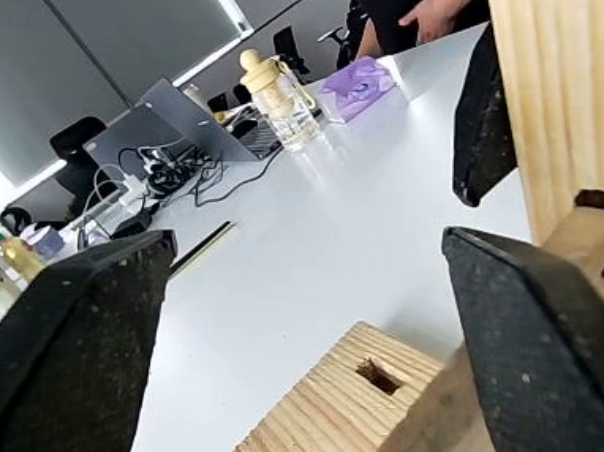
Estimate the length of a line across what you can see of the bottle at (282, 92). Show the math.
True span ≈ 8.4 cm
Edges: (258, 110), (297, 83)
Span in the image = sqrt((297 - 258)^2 + (110 - 83)^2) = 47 px
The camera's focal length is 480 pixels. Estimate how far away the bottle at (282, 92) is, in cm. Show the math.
Distance = focal length * true span / span in the image = 480 * 8.4 / 47 = 85.8 cm
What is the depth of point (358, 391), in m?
0.242
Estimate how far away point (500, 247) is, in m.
0.080
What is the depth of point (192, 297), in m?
0.565
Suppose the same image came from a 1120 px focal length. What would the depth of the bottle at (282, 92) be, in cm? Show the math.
Distance = focal length * true span / span in the image = 1120 * 8.4 / 47 = 200.2 cm
